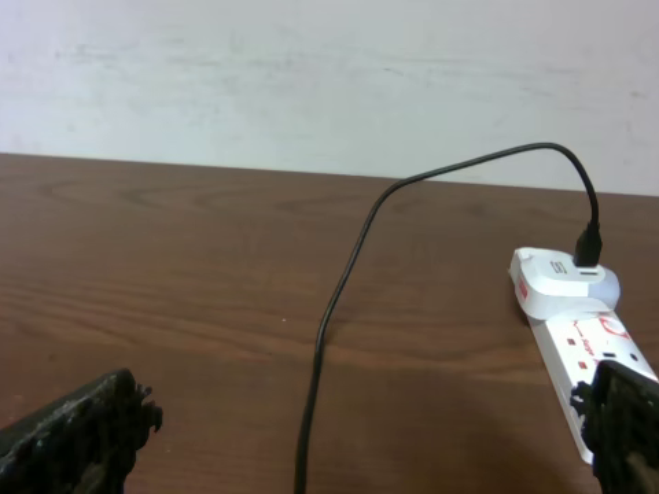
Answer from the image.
How far is the white adapter at (566, 294) from the end effector fingertips?
274 mm

